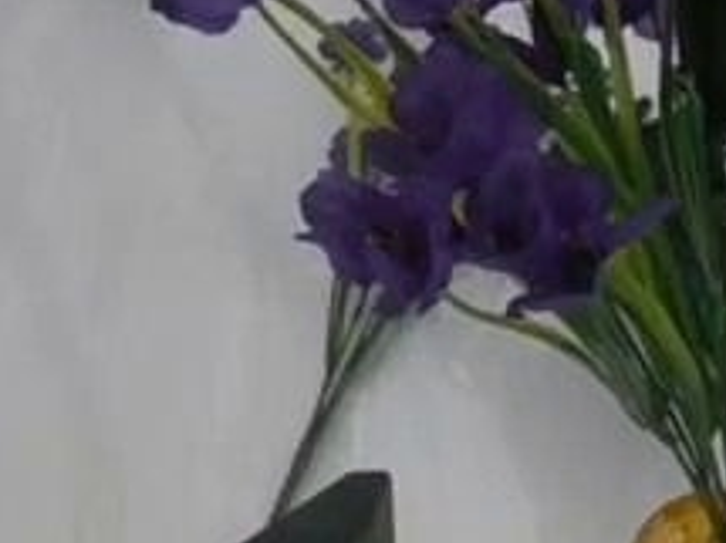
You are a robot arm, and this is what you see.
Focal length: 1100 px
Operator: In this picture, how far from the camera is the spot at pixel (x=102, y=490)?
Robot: about 0.460 m
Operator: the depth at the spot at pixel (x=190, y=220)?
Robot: about 0.555 m
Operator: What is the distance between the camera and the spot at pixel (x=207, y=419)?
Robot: about 0.480 m
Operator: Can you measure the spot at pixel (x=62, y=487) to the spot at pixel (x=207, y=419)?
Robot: about 0.064 m
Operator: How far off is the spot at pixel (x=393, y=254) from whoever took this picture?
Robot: about 0.172 m
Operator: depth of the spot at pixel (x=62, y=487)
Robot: about 0.461 m
